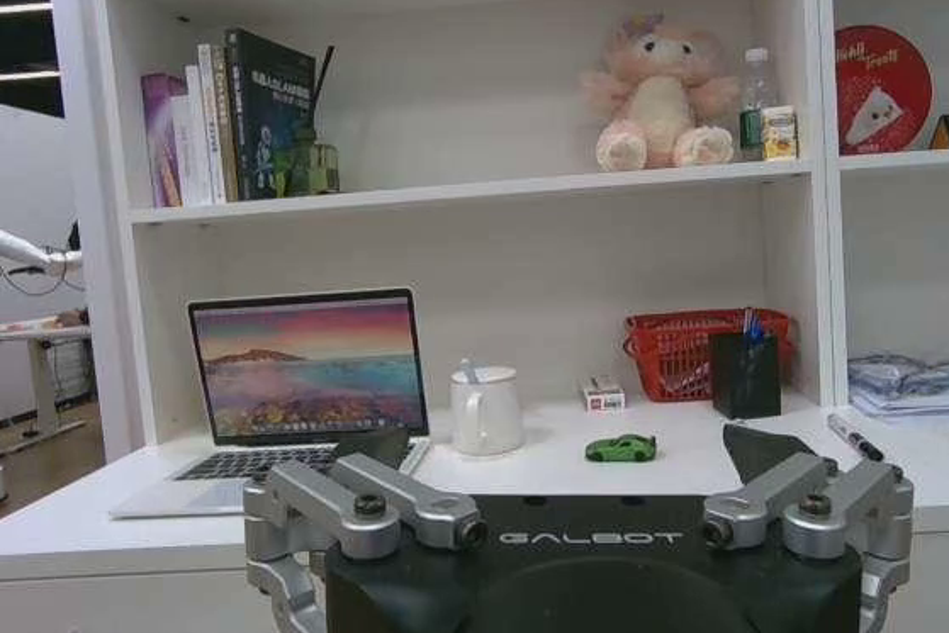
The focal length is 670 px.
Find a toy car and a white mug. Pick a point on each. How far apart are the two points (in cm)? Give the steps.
Toy car: at (628, 448), depth ≈ 76.1 cm
White mug: at (488, 423), depth ≈ 81.9 cm
Offset across the image ≈ 16.6 cm
Depth offset = 81.9 - 76.1 = 5.8 cm
Distance = sqrt(offset across the image^2 + depth offset^2) = sqrt(16.6^2 + 5.8^2) = 17.6 cm
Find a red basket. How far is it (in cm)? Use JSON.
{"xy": [666, 343], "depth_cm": 99.0}
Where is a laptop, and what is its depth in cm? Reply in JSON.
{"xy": [311, 372], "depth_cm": 86.9}
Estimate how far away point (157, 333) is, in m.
0.990
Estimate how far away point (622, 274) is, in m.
1.158
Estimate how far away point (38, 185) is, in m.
4.731
